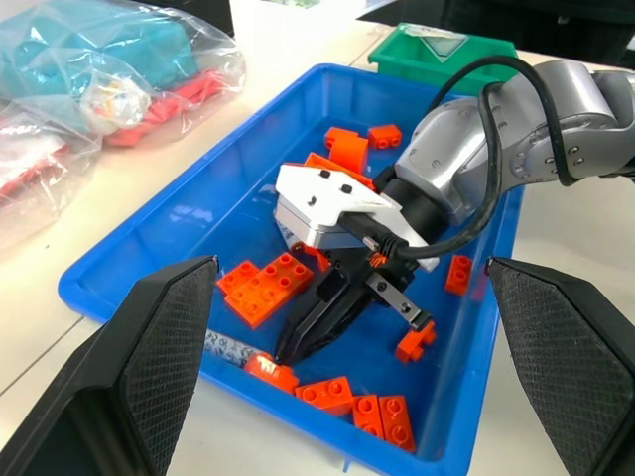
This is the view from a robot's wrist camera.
Let me check the distance from the point at (x=276, y=254) to the point at (x=184, y=407). (Unit: millimeters)
221
Does the point at (x=357, y=90) sit beyond the 700 millimetres mark from the camera? True or false?
false
How far is it from the point at (x=400, y=32) over to the point at (x=64, y=87), in millimeters?
358
In terms of distance to the camera, which is greater: the point at (x=313, y=356) or the point at (x=276, y=254)?
point at (x=276, y=254)
From this vantage point, how far off is the point at (x=400, y=32), in millimeters?
455
The point at (x=184, y=407) — depth, in millimeters?
76
